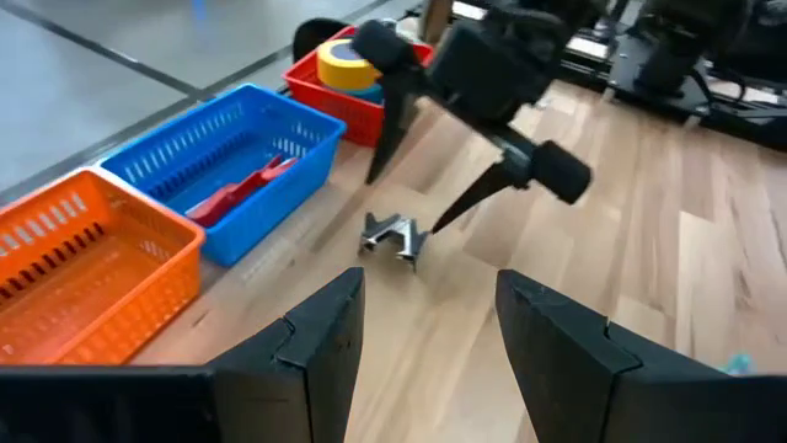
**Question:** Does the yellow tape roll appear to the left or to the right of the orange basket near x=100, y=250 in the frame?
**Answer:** right

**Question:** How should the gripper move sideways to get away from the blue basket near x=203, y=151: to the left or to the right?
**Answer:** right

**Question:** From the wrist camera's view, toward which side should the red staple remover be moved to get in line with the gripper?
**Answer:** right

